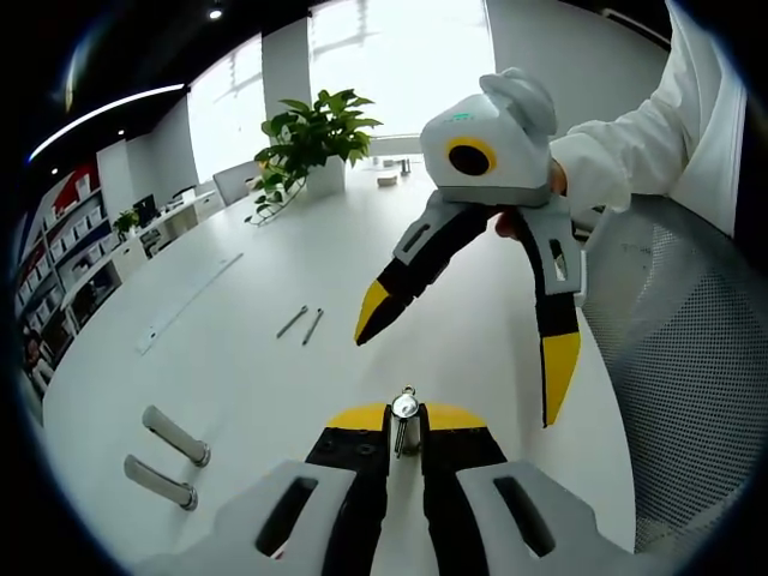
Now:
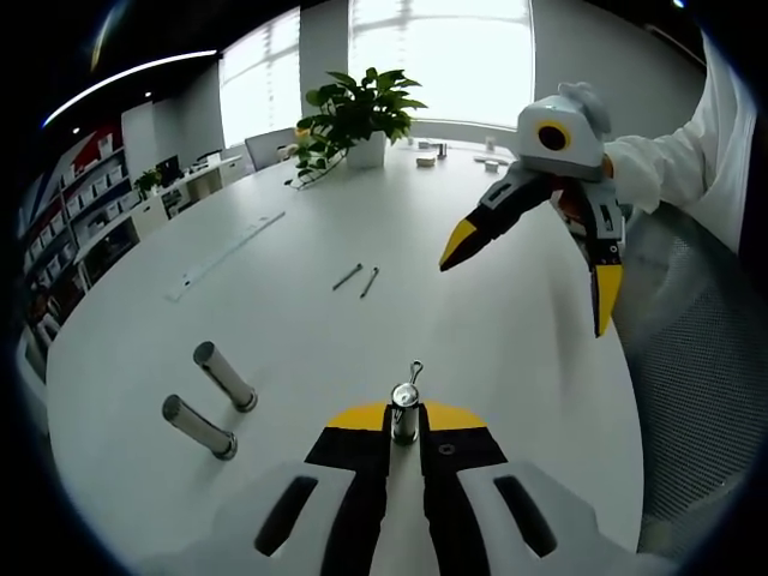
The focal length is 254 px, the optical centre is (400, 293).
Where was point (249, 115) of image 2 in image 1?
[219, 148]
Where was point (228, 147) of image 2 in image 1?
[202, 182]
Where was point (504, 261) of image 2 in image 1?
[464, 281]
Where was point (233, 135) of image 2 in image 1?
[206, 168]
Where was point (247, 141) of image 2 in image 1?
[215, 176]
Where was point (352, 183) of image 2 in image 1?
[311, 212]
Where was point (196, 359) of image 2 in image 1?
[144, 422]
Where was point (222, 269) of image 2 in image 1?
[183, 318]
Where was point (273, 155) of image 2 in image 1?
[241, 188]
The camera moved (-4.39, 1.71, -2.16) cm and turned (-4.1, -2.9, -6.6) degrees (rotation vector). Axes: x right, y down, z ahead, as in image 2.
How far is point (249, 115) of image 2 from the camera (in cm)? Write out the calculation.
Match in image 1: (219, 148)
Lens distortion: too large to triangulate
Depth: about 238.7 cm
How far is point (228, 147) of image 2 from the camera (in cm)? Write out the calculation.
Match in image 1: (202, 182)
Lens distortion: too large to triangulate
Depth: about 276.3 cm
